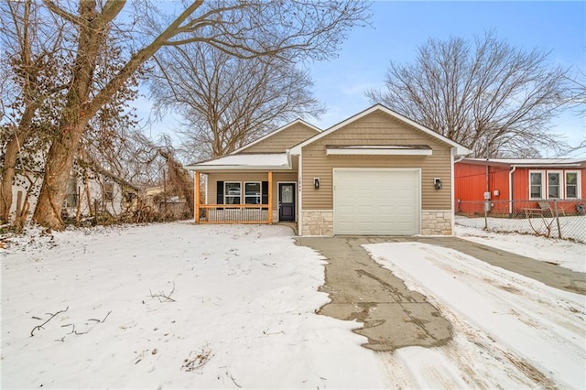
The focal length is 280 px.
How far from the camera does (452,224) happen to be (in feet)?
28.2

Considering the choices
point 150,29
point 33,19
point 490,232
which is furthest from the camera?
point 150,29

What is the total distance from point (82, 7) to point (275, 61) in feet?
25.0

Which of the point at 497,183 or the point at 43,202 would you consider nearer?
the point at 43,202

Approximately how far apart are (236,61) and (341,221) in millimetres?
16756

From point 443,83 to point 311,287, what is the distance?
24157 mm

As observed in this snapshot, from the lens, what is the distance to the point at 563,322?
2928mm

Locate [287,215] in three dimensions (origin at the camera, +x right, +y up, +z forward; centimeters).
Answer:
(-24, -100, 1346)

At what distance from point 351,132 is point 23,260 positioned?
8437 millimetres

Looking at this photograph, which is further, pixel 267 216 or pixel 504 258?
pixel 267 216

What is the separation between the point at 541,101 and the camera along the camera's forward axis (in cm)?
1955

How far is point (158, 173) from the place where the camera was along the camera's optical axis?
15180 mm

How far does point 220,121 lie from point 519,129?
74.5 feet

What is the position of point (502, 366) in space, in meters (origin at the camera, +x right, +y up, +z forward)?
(1.65, -1.35, 2.20)

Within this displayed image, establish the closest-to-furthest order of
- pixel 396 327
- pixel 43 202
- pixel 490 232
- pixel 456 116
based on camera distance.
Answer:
pixel 396 327
pixel 43 202
pixel 490 232
pixel 456 116

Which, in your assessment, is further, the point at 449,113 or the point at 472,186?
the point at 449,113

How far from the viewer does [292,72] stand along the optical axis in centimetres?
2078

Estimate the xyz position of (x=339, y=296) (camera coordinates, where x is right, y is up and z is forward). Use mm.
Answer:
(599, -1311, 3609)

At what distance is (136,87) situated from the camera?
8602mm

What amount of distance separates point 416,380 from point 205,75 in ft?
73.8

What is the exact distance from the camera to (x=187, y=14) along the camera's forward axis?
941cm

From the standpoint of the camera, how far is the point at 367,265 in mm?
5008

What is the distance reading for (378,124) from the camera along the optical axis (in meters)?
8.88
